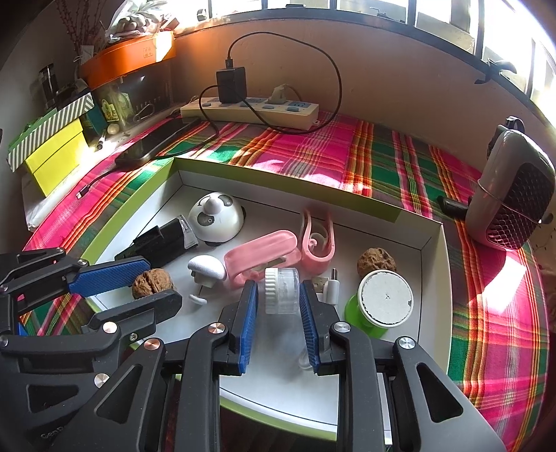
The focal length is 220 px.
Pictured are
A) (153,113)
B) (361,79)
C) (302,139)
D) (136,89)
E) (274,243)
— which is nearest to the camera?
(274,243)

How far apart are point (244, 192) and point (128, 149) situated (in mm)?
241

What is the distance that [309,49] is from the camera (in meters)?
0.30

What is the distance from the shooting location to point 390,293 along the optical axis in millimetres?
99

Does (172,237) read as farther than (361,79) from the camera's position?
No

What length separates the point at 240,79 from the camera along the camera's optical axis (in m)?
0.31

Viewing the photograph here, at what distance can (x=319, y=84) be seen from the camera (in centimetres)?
34.3

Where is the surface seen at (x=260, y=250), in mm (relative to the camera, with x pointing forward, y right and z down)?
(128, -10, 14)

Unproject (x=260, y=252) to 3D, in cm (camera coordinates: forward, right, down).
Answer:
(12.7, -1.0, 1.6)

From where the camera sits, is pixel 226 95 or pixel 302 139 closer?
pixel 302 139

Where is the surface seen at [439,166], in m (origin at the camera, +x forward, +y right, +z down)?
(0.264, 0.259, -0.098)

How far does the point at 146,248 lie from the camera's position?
0.425ft

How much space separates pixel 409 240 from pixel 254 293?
12.9 cm

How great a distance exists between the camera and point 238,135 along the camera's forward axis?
0.29m

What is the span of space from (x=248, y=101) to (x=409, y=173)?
0.29m

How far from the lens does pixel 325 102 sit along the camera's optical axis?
363 millimetres

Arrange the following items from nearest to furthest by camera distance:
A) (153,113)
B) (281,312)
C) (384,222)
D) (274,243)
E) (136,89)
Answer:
(281,312) < (274,243) < (384,222) < (136,89) < (153,113)

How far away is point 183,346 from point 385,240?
0.16m

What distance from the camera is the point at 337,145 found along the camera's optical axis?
0.891ft

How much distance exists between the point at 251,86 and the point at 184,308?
44.6 cm

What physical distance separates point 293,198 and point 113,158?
0.33m

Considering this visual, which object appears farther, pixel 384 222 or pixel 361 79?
pixel 361 79

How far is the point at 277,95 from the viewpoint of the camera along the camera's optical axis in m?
0.32
